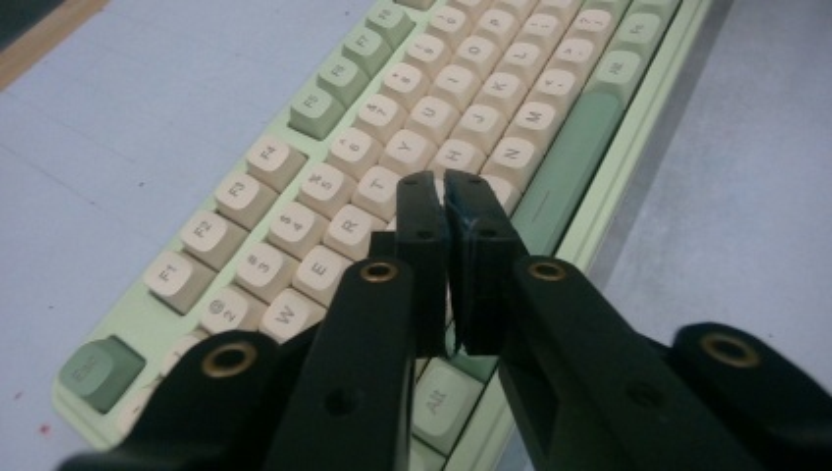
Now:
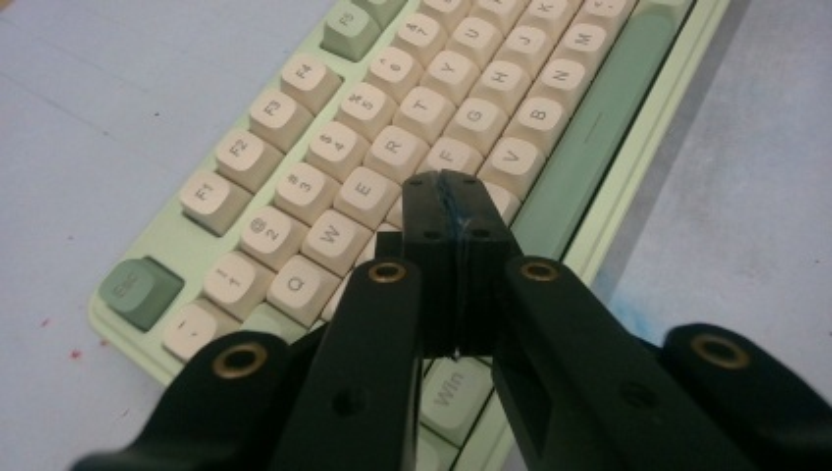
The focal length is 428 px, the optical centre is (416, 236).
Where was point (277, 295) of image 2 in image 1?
hidden
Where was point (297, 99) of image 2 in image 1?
[260, 179]
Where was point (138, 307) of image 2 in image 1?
[97, 390]
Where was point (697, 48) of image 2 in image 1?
[646, 122]
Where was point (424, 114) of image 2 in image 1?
[380, 193]
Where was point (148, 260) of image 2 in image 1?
[112, 339]
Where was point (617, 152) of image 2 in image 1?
[568, 227]
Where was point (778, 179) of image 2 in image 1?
[731, 249]
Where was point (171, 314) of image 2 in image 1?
[130, 396]
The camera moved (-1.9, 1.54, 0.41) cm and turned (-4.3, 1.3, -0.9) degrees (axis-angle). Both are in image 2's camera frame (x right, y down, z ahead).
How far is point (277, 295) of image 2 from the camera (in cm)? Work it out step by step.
In image 1: hidden, so can't triangulate
Depth ~ 13.0 cm
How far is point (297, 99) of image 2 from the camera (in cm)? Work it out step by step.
In image 1: (260, 179)
Lens distortion: small
Without the rotation = (260, 179) rotated by (4.3, -1.3, 0.9) degrees = (248, 143)
Parallax in x = 248 - 297 = -49 px
Pixels from centre = 248 - 416 = -168 px
Depth = (focal length * move right - pixels from centre * move ahead) / parallax = (428 * (-1.9) - (-168) * 0.41) / (-49) = (-813.2 - (-68.88)) / (-49) = -744.32 / (-49) = 15.2 cm
